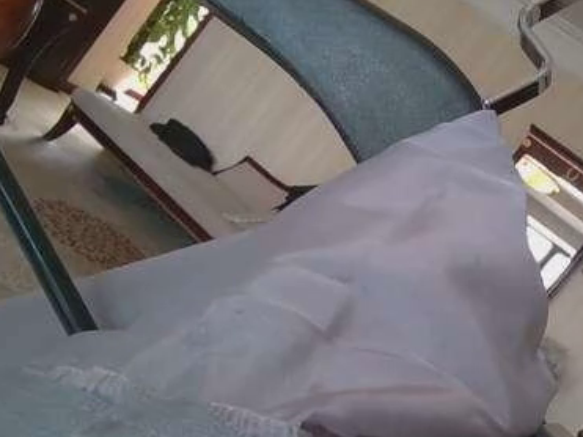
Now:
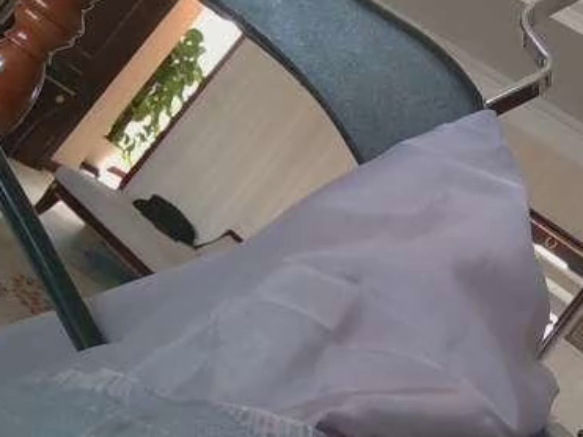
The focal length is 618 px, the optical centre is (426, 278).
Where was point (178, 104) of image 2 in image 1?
[193, 24]
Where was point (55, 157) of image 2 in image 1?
[71, 79]
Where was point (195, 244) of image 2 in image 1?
[213, 170]
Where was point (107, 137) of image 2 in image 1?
[123, 58]
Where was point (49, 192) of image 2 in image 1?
[66, 115]
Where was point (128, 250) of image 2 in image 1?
[146, 175]
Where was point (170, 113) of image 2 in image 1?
[186, 34]
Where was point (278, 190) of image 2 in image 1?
[296, 116]
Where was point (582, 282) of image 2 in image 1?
out of view
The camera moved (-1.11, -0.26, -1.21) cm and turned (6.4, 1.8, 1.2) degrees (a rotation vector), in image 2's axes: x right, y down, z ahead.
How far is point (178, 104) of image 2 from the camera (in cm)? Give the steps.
Match in image 1: (193, 24)
Lens distortion: small
With the camera's turn undone = (193, 24) rotated by (-6.4, -1.8, -1.2) degrees = (175, 104)
Parallax in x = 175 − 178 = -3 px, too small to triangulate
Depth by eye ≈ 562.0 cm
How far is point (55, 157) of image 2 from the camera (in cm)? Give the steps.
Match in image 1: (71, 79)
Lens distortion: small
With the camera's turn undone = (71, 79) rotated by (-6.4, -1.8, -1.2) degrees = (52, 157)
Parallax in x = 52 − 55 = -3 px, too small to triangulate
Depth by eye ≈ 486.4 cm
